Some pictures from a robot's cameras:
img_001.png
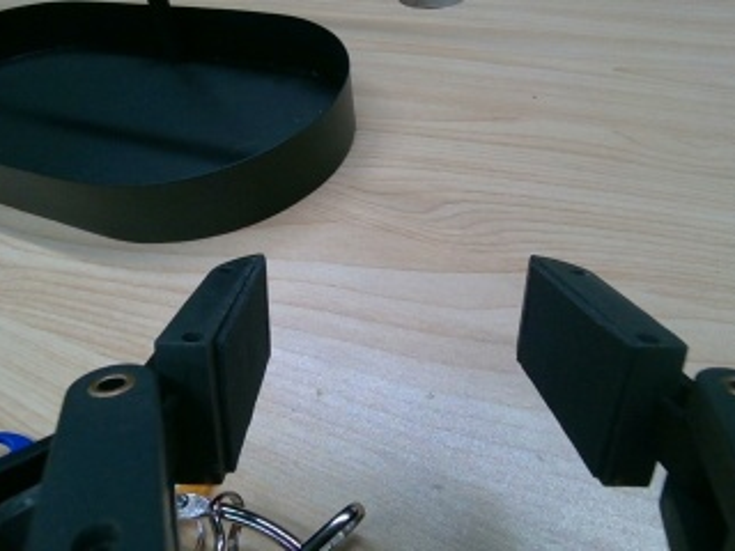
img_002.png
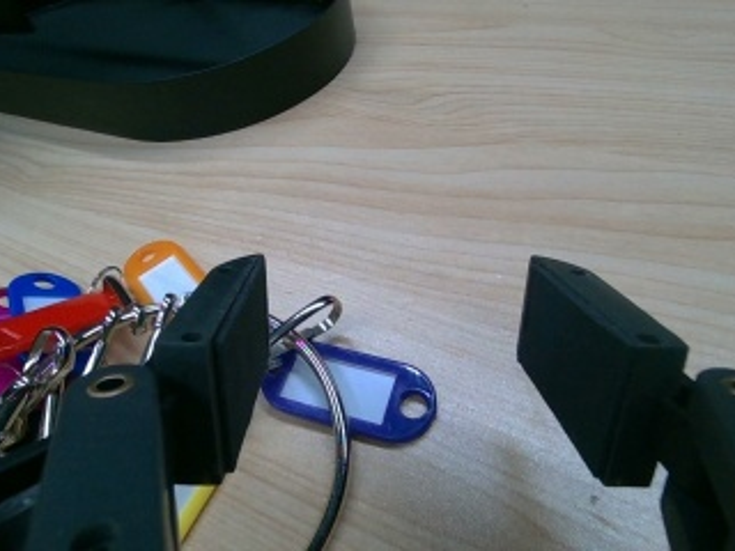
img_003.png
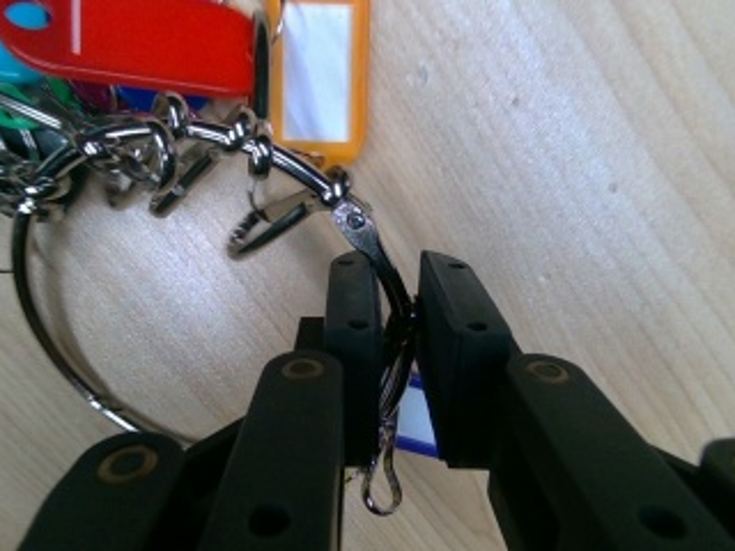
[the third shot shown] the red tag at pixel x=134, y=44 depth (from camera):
3 inches
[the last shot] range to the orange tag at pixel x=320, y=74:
4 inches
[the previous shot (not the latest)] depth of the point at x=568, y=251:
6 inches
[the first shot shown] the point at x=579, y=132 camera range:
9 inches
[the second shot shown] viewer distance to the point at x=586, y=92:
8 inches
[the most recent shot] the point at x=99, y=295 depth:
5 inches
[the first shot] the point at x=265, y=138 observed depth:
10 inches
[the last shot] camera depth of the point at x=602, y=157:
5 inches
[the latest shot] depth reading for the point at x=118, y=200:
4 inches
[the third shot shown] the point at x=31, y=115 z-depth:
3 inches
